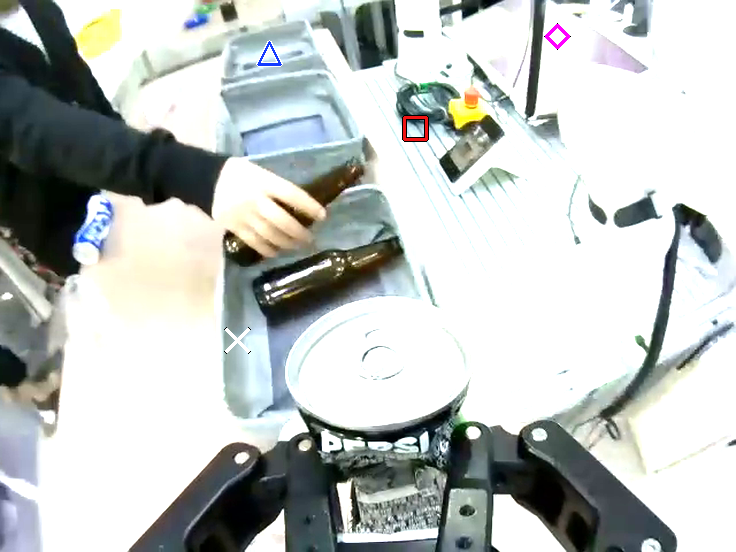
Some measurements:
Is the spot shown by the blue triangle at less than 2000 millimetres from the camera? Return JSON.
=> {"result": true}
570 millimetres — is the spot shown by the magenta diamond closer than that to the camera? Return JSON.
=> {"result": false}
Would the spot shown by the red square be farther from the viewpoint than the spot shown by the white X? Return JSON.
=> {"result": true}
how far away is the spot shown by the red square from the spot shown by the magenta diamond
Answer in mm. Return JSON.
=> {"result_mm": 532}
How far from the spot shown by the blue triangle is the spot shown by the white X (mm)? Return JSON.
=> {"result_mm": 864}
